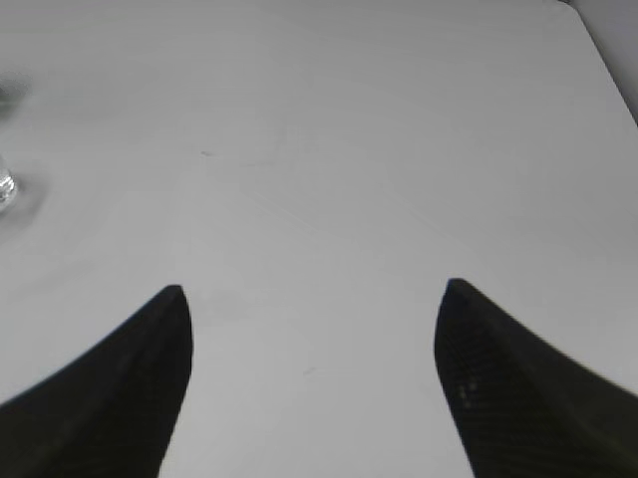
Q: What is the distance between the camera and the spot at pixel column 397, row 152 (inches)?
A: 17.4 in
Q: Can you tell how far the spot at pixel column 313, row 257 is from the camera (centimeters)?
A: 37.5 cm
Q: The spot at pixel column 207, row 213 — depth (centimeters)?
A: 40.3 cm
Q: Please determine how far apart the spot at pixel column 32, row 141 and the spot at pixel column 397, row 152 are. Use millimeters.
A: 337 mm
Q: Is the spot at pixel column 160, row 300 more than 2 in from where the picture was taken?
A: yep
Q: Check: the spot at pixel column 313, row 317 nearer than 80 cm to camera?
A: yep
